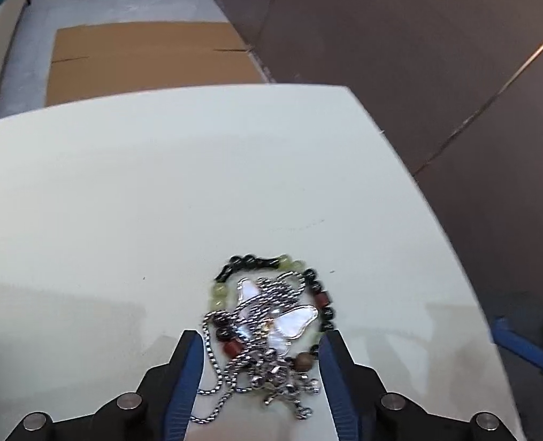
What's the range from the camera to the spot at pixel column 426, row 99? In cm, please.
56.8 centimetres
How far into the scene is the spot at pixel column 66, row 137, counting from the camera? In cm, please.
16.5 centimetres
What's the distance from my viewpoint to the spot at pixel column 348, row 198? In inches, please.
8.5 inches
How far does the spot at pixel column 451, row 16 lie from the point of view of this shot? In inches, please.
18.3 inches
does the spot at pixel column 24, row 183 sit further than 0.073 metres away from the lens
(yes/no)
yes
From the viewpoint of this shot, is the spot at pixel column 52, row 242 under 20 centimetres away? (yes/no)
yes
